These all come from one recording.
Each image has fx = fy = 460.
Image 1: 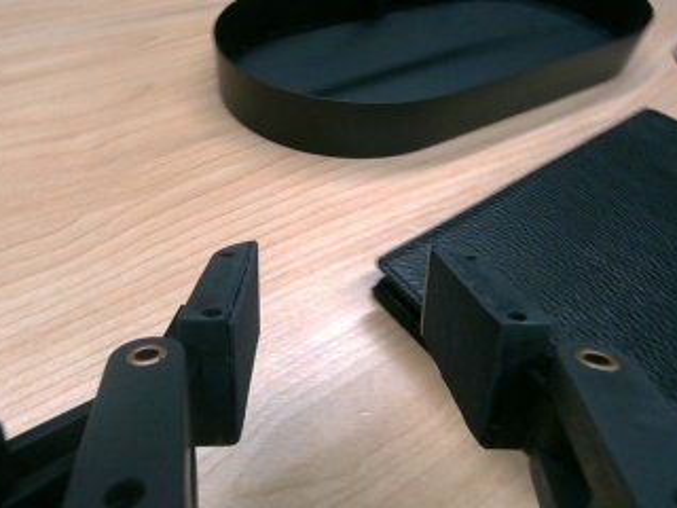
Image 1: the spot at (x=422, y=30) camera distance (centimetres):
33.7
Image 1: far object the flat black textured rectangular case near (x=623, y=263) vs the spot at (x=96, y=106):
spot at (x=96, y=106)
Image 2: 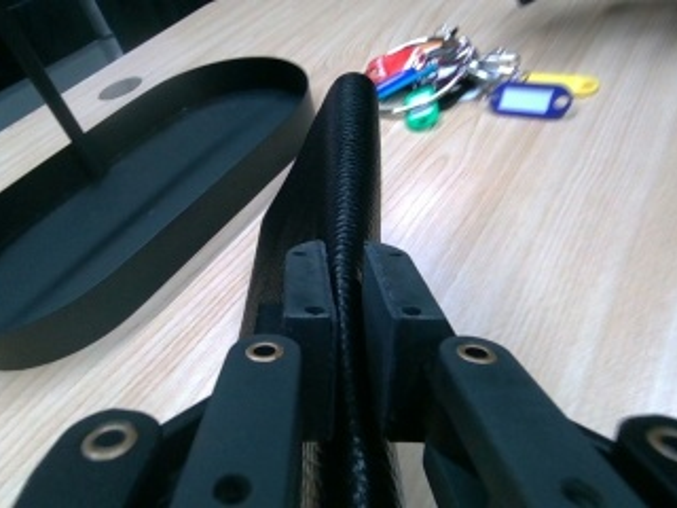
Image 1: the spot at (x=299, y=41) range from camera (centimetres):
30.6
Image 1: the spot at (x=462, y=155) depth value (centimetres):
24.1
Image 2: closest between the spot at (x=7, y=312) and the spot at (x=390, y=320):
spot at (x=390, y=320)
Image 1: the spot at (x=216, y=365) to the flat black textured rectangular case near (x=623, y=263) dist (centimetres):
17.2
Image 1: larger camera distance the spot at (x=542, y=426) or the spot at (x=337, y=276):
spot at (x=337, y=276)
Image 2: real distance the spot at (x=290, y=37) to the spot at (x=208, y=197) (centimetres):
30.1
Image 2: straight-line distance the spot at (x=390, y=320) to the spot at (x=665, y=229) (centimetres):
19.9
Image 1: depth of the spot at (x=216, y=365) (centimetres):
7.3
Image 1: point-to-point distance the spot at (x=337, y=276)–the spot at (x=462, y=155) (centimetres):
10.6
